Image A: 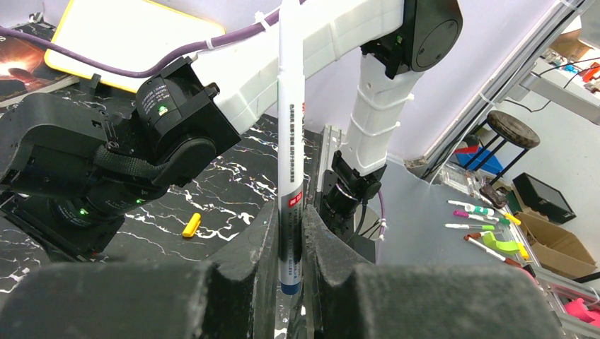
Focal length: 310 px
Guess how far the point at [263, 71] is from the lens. approximately 24.1 centimeters
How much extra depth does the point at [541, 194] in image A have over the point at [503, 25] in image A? approximately 142.7 centimeters
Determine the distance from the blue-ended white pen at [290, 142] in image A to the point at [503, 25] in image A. approximately 72.3 centimeters
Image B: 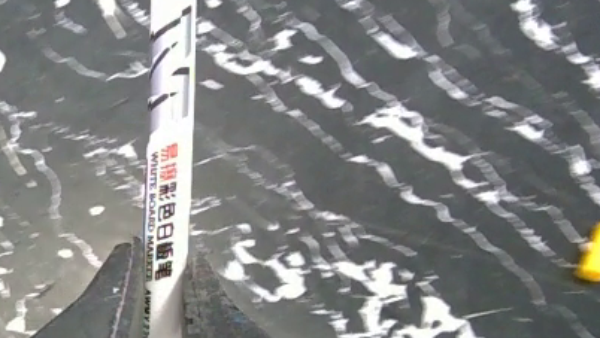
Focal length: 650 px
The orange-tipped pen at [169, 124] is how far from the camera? approximately 13.7 centimeters
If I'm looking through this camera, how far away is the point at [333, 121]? approximately 38.4 centimeters
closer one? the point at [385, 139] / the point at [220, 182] the point at [220, 182]
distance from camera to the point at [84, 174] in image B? approximately 30.4 centimeters
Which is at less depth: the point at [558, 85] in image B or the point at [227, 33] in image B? the point at [227, 33] in image B
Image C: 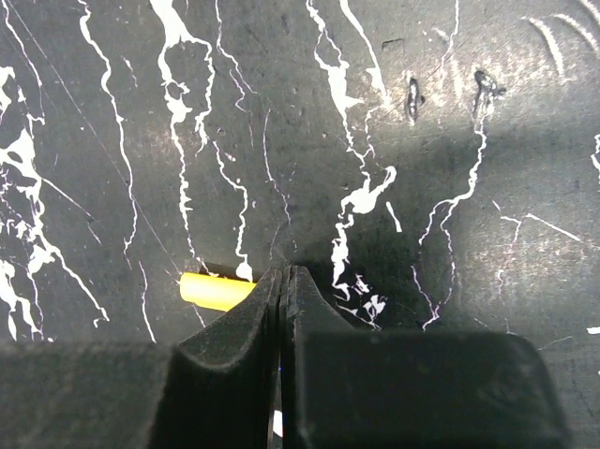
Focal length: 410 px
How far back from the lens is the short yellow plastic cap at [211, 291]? approximately 16.1 centimeters
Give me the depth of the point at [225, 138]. approximately 15.6 centimeters
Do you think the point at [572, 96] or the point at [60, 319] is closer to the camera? the point at [572, 96]
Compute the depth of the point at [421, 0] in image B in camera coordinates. approximately 46.1 centimeters
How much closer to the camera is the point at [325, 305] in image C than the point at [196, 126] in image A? 13.0 centimeters
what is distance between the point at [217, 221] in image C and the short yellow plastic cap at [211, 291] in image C approximately 2.8 centimeters
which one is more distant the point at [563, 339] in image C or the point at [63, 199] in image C the point at [63, 199] in image C
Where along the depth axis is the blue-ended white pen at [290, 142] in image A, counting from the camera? approximately 11.5 centimeters
